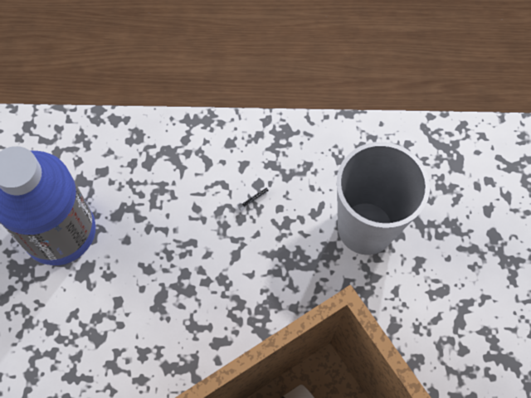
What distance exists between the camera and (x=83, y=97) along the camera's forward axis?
163.7 cm

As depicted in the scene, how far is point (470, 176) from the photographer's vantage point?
25.01 inches

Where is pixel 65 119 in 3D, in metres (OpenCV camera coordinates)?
(-0.171, -0.068, 0.651)

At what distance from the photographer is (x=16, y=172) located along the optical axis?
1.634ft

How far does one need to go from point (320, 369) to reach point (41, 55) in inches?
51.38

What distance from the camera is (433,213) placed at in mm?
622

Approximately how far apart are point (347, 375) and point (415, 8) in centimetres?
132.4

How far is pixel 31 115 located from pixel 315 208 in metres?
0.256

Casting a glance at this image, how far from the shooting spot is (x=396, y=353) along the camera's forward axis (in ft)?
1.505

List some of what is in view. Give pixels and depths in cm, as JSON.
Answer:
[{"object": "bolt", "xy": [251, 199], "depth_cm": 62.0}]

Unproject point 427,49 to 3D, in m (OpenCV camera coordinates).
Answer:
(0.361, -0.333, 1.692)

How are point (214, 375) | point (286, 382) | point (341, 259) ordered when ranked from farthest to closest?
point (341, 259)
point (286, 382)
point (214, 375)

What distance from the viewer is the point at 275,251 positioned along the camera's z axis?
0.608 meters

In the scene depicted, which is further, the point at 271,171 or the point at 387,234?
the point at 271,171

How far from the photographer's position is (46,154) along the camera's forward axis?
1.771 ft

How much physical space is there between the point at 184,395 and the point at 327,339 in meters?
0.140

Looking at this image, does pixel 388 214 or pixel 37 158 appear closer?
pixel 37 158

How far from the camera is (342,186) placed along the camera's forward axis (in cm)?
55.5
